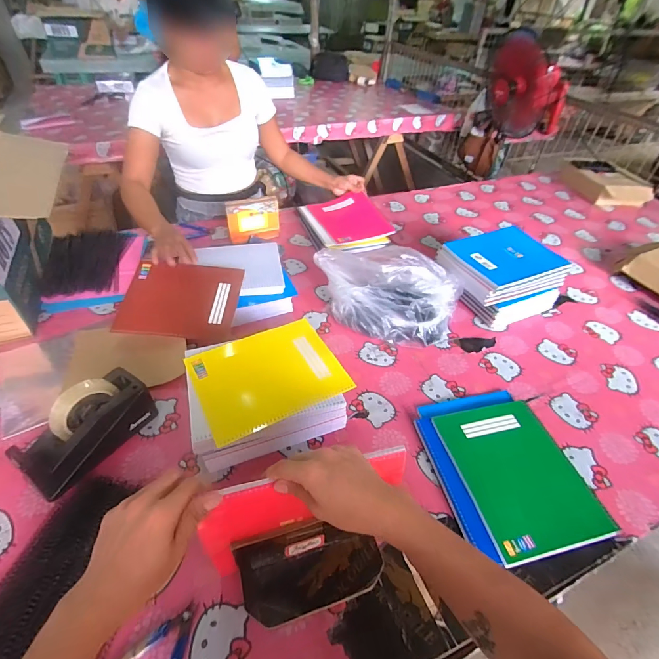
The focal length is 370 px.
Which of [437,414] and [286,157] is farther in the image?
[286,157]

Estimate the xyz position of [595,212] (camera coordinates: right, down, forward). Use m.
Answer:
(1.025, -0.450, 1.442)

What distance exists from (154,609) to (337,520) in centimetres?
32.6

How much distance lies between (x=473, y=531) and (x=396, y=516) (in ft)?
0.984

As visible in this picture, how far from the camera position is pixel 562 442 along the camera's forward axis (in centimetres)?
71.6

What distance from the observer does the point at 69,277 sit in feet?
3.205

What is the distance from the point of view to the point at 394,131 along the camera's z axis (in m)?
2.424

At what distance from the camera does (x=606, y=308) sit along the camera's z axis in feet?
3.318

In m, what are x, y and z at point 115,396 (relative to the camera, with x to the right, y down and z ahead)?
(-0.359, 0.113, 0.628)

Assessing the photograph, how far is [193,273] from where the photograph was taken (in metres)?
0.858

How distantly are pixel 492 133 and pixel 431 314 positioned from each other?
1.938m

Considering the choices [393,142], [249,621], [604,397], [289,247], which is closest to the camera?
[249,621]

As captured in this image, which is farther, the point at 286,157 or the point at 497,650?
the point at 286,157

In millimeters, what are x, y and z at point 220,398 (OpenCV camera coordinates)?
(-184, 117, 632)

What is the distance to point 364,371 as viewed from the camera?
81.4cm

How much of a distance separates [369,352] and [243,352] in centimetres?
29.3

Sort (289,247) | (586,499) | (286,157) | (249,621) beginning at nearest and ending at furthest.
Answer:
(249,621), (586,499), (289,247), (286,157)

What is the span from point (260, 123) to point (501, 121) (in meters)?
1.665

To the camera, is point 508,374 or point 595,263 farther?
point 595,263

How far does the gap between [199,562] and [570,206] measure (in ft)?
5.841

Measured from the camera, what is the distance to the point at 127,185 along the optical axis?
0.956 meters

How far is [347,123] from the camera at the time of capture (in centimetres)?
224.3

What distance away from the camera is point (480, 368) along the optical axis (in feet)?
2.741
